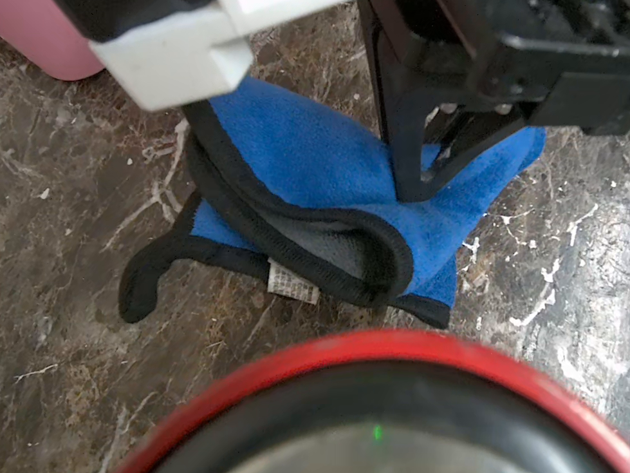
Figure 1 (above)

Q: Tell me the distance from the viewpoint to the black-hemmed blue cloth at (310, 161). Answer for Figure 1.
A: Approx. 0.173 m.
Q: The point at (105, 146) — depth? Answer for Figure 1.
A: Approx. 0.317 m.
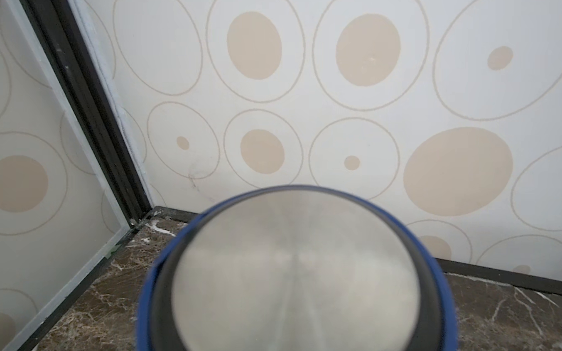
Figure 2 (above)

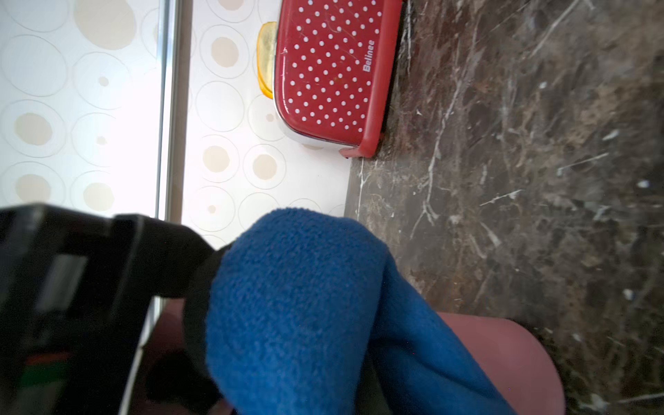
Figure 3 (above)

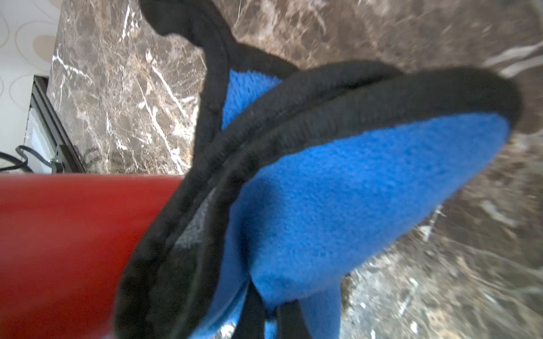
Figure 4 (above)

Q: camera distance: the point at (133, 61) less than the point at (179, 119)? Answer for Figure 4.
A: No.
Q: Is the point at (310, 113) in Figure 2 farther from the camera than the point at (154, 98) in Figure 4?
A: Yes.
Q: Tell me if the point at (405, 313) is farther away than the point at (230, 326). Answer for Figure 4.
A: No.
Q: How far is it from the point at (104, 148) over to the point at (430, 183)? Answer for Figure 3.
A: Approx. 0.644 m.
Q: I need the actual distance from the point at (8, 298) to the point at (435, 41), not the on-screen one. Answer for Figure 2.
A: Approx. 0.499 m.
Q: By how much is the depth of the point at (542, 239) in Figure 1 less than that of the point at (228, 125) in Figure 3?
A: 0.301 m.
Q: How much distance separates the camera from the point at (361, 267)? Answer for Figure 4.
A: Approx. 0.132 m.
